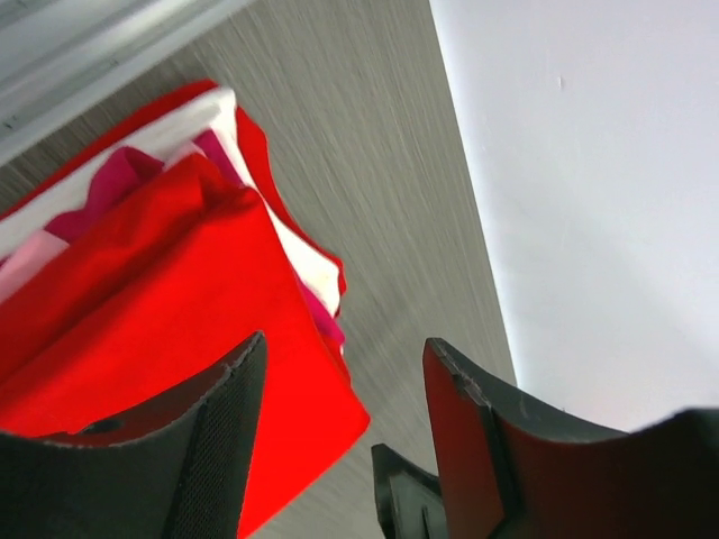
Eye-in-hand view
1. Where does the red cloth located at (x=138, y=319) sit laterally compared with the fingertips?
9.8 centimeters to the left.
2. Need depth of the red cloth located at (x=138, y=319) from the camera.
About 20.0 centimeters.
